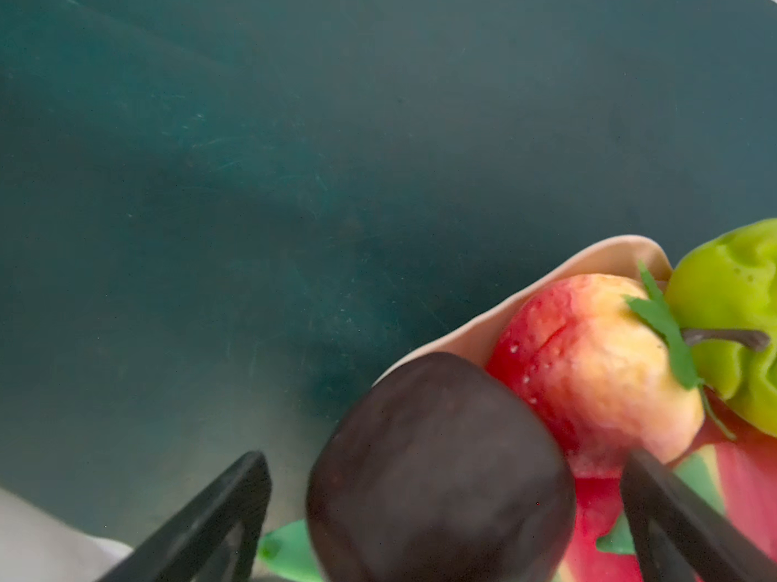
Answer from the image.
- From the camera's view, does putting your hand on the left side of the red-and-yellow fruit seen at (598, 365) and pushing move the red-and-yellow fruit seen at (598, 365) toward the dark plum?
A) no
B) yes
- A
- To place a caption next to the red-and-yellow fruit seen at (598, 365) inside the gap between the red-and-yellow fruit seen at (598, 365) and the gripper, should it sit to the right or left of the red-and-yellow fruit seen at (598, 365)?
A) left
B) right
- A
